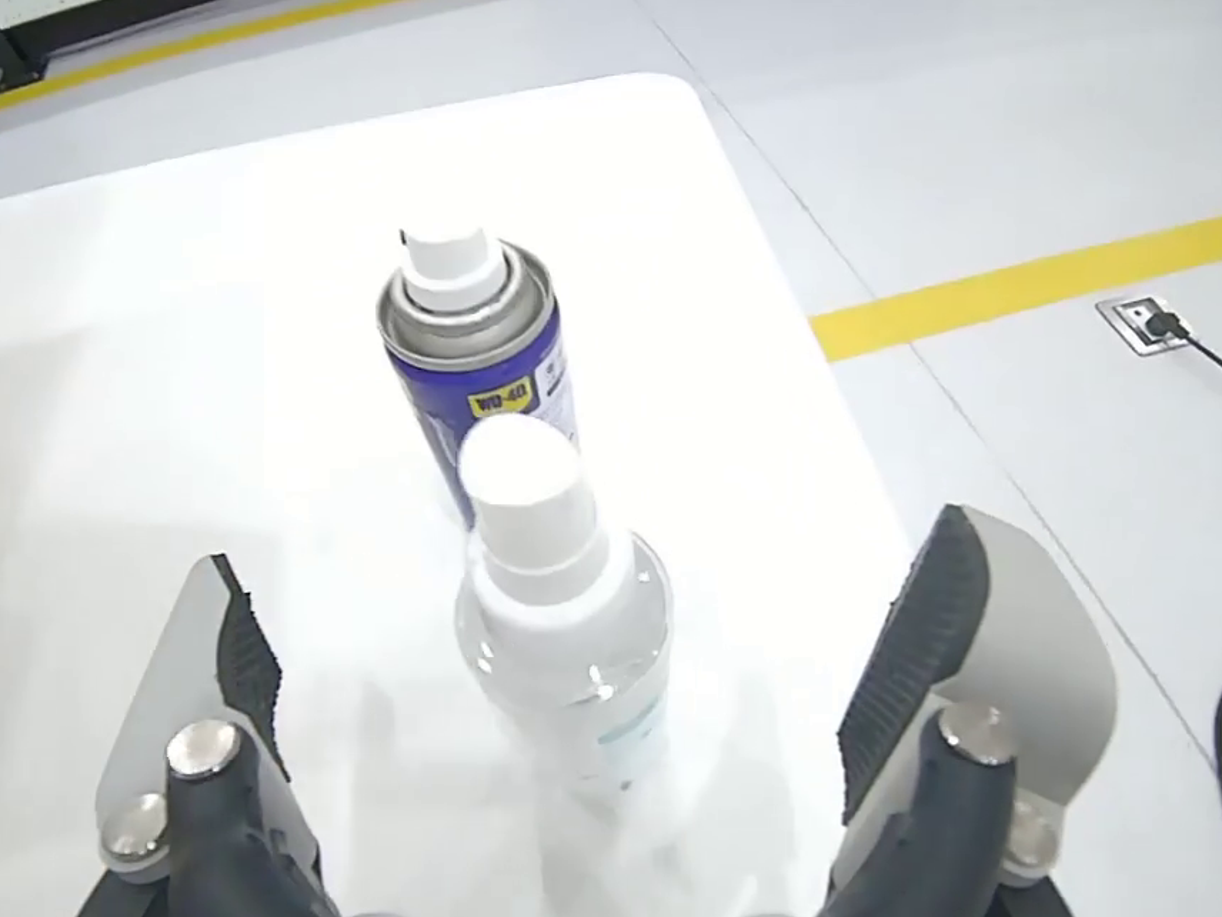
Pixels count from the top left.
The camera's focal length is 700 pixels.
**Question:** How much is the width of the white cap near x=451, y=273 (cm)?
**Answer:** 2.2 cm

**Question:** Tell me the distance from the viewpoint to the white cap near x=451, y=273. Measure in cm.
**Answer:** 14.7 cm

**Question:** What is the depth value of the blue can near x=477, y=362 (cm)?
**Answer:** 16.0 cm

